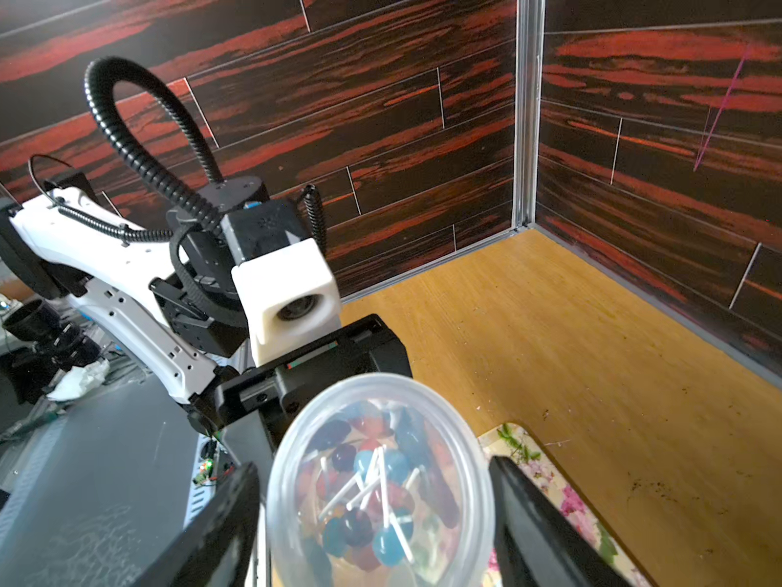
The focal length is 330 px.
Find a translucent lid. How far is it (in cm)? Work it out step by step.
Location: (426, 545)
Edge pixels: (270, 480), (489, 480)
Span in the image = 489 - 270 = 219 px
Real span ≈ 5.4 cm
Depth = focal length · real span / span in the image = 330 · 5.4 / 219 = 8.1 cm
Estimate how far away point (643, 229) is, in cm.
56.1
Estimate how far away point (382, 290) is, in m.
0.794
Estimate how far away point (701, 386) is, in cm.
44.8
